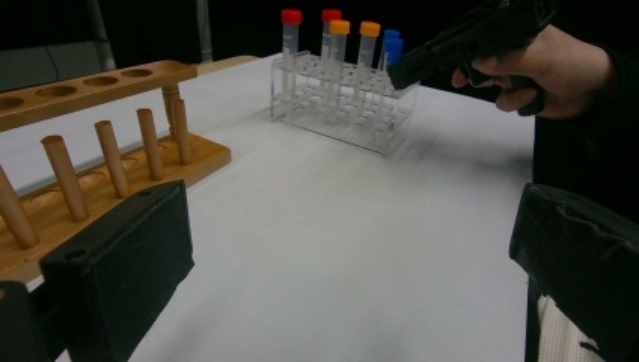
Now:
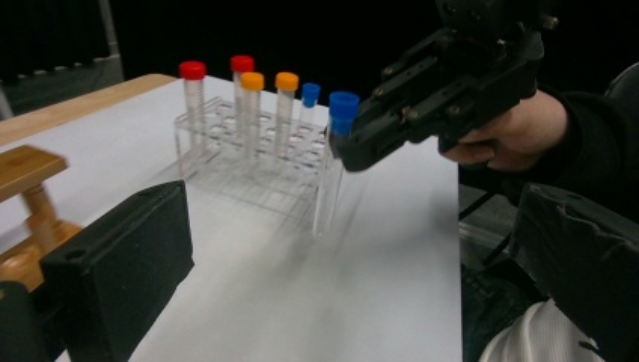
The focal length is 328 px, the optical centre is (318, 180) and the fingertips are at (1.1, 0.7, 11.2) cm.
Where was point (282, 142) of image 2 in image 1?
[362, 84]
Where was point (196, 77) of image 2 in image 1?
[294, 21]
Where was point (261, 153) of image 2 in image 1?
[342, 94]
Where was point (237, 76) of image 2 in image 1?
[326, 24]
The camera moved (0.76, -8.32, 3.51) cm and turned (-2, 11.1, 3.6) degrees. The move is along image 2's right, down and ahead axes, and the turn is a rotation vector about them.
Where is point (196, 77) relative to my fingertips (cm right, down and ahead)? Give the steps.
Same point in image 1: (294, 21)
Lens distortion: small
Without the rotation = (294, 21) rotated by (2, -11.1, -3.6) degrees = (216, 4)
Shift in y = 4 − 77 = -73 px
Pixels from centre = 4 − 180 = -176 px
Depth = (focal length × move down − pixels from centre × move ahead) / shift = (328 × (-8.32) − (-176) × 3.51) / (-73) = (-2728.96 − (-617.76)) / (-73) = -2111.2 / (-73) = 28.9 cm
Right of the camera = (x − centre x) × depth / focal length = (196 − 318) × 28.9 / 328 = -10.7 cm
Down from the camera = (y − centre y) × depth / focal length = (77 − 180) × 28.9 / 328 = -9.1 cm
From the fingertips = (right, down, depth) − fingertips = (-10.7, -9.1, 28.9) − (1.1, 0.7, 11.2) = (-11.8, -9.8, 17.7) cm
Between the fingers? no
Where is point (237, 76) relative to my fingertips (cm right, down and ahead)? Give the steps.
Same point in image 1: (326, 24)
Lens distortion: small
Without the rotation = (326, 24) rotated by (2, -11.1, -3.6) degrees = (251, 9)
Shift in y = 9 − 76 = -67 px
Pixels from centre = 9 − 180 = -171 px
Depth = (focal length × move down − pixels from centre × move ahead) / shift = (328 × (-8.32) − (-171) × 3.51) / (-67) = (-2728.96 − (-600.21)) / (-67) = -2128.75 / (-67) = 31.8 cm
Right of the camera = (x − centre x) × depth / focal length = (237 − 318) × 31.8 / 328 = -7.9 cm
Down from the camera = (y − centre y) × depth / focal length = (76 − 180) × 31.8 / 328 = -10.1 cm
From the fingertips = (right, down, depth) − fingertips = (-7.9, -10.1, 31.8) − (1.1, 0.7, 11.2) = (-9.0, -10.8, 20.6) cm
Between the fingers? no
